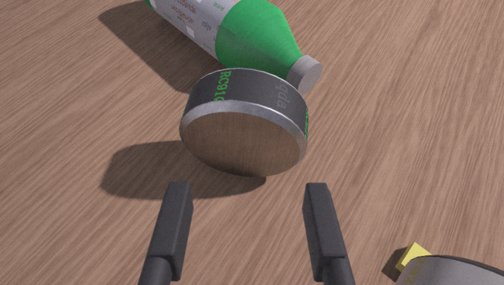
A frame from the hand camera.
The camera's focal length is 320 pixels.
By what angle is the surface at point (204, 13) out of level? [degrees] 51°.
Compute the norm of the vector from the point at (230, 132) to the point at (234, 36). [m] 0.10 metres.
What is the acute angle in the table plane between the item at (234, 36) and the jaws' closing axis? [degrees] 47°.
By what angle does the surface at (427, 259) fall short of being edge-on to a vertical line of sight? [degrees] 22°.
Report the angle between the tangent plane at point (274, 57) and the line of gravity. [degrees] 37°.
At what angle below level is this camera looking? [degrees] 57°.
